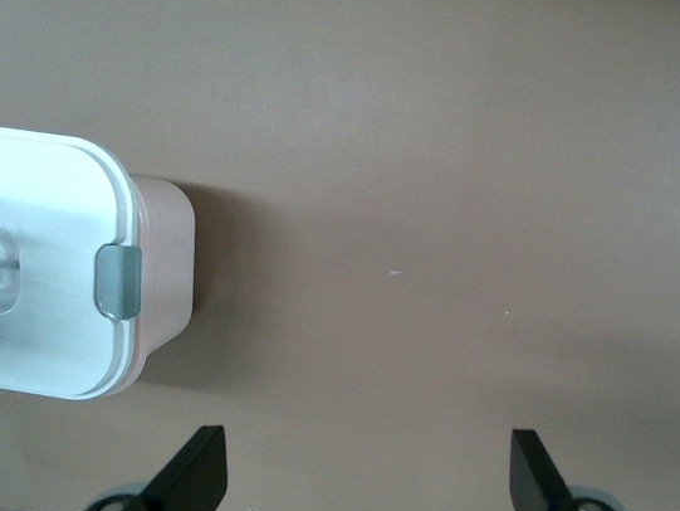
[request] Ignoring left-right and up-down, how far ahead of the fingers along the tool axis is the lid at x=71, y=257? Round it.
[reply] Along the tool axis, the lid at x=71, y=257 sits beyond the tool tip by 29 cm.
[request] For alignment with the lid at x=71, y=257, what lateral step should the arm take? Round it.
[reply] The lateral move that lines the hand up with the lid at x=71, y=257 is 30 cm to the left.
